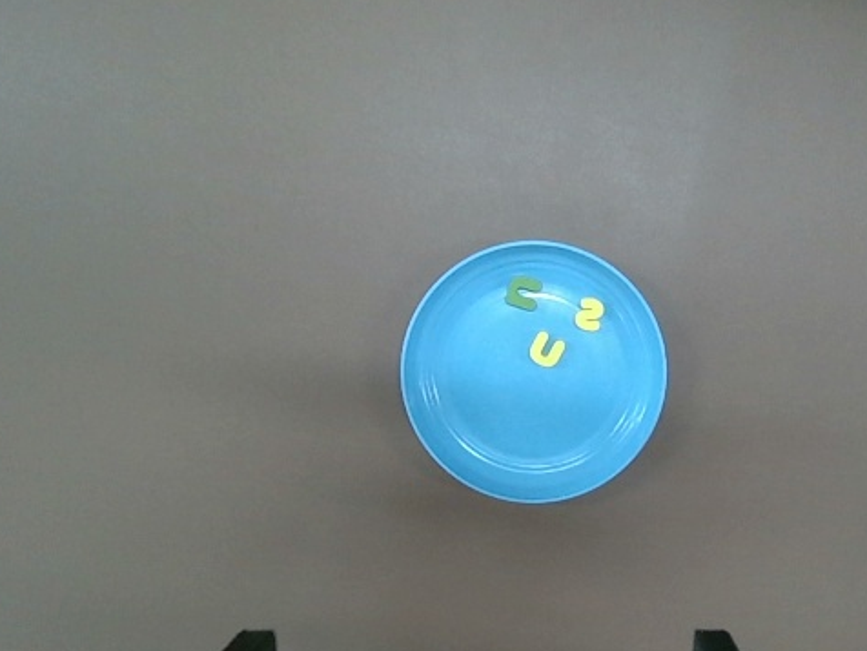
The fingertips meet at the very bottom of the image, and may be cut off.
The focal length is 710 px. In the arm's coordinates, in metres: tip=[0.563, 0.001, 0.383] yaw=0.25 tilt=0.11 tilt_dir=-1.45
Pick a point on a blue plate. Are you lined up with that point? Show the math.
Blue plate: pixel (532, 356)
Going straight down, the gripper lands at: (525, 361)
Error right in the image ≈ 0.006 m
Error up in the image ≈ 0.004 m
Image right, in the arm's axes = (cos(yaw), sin(yaw)) = (cos(0.25), sin(0.25)) = (0.969, 0.247)
Image up, in the arm's axes = (-sin(yaw), cos(yaw)) = (-0.247, 0.969)
Move = error right × image right + error up × image up = 0.006 × (0.969, 0.247) + 0.004 × (-0.247, 0.969) = (0.005, 0.005) m
Goal = tip + move = (0.563, 0.001) + (0.005, 0.005) = (0.568, 0.006) m
Length of the move = √(0.005² + 0.005²) = 0.007 m
Lined up (within 0.02 m)? 0.007 < 0.02, so yes
